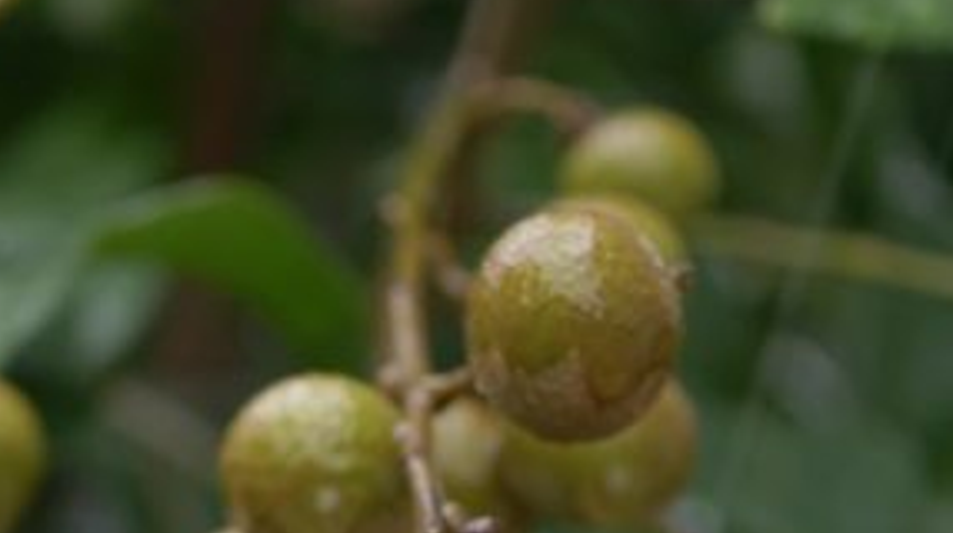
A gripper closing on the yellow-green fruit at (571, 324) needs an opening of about 2.1 centimetres.
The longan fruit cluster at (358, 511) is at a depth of 37.3 centimetres.
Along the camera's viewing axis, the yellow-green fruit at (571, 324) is 36.0 centimetres out.
